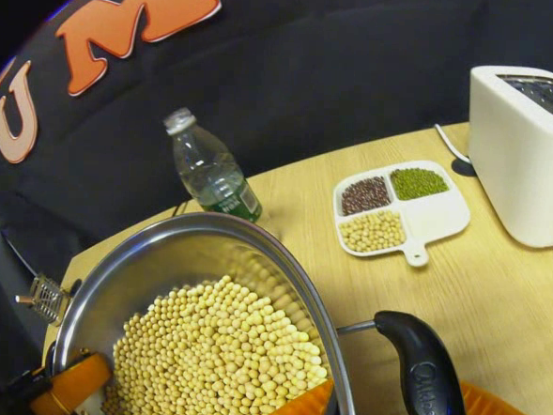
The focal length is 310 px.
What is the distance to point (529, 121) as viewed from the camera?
0.164 metres

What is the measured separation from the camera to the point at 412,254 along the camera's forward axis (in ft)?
0.876

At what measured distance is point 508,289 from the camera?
20.4cm

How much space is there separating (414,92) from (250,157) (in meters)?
0.365

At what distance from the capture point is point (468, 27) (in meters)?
0.386

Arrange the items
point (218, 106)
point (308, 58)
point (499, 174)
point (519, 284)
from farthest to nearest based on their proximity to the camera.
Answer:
point (218, 106), point (308, 58), point (499, 174), point (519, 284)

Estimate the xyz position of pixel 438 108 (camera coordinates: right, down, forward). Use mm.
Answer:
(311, -247, 525)

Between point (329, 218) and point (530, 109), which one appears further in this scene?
point (329, 218)

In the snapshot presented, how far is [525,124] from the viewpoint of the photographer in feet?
0.562

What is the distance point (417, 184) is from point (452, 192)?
5.2 cm

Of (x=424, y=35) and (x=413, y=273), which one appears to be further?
(x=424, y=35)

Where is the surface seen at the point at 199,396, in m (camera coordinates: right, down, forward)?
(-0.074, 0.151, 0.181)

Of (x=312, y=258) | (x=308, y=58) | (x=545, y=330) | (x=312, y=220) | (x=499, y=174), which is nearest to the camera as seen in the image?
(x=545, y=330)

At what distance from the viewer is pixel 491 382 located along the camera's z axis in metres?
0.151

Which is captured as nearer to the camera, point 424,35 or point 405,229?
point 405,229

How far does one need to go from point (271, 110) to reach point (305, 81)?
90 millimetres

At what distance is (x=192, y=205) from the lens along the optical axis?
0.611 m

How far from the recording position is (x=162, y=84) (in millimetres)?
522

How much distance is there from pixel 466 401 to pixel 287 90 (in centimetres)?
57.5

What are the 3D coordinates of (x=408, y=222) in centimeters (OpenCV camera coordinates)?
(14.6, 1.7, 30.9)

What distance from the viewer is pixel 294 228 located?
1.349 ft

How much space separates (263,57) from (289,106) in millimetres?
127

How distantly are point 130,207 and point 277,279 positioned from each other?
2.208ft
